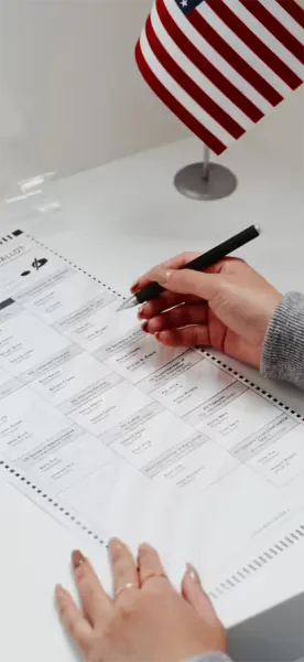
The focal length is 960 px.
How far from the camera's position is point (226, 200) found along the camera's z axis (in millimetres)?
1264

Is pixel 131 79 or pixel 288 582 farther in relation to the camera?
pixel 131 79

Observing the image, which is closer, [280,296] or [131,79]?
[280,296]

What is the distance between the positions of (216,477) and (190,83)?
1.66ft

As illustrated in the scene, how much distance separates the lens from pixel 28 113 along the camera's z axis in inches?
47.9

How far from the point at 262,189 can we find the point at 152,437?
0.47 meters

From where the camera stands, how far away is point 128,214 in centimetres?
124

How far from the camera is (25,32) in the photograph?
116cm

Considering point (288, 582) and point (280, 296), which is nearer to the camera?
point (288, 582)

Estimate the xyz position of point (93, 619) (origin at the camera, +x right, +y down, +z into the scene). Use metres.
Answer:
(-0.05, 0.24, 0.79)

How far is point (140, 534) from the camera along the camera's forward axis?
863 mm

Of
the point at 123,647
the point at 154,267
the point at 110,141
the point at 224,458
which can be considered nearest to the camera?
the point at 123,647

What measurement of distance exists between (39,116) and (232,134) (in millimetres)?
249

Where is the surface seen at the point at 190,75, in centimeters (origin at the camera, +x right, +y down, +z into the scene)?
(5, -31, 116)

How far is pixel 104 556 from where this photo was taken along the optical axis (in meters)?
0.85

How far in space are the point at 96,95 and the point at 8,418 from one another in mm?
506

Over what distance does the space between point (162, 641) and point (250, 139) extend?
801 mm

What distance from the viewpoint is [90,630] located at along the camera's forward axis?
78cm

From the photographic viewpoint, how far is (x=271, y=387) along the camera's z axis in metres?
1.00

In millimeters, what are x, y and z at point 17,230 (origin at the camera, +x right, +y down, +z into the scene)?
(-168, -126, 1202)

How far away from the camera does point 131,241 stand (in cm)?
119

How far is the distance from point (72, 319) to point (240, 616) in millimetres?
403

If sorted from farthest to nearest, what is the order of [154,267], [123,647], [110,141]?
1. [110,141]
2. [154,267]
3. [123,647]
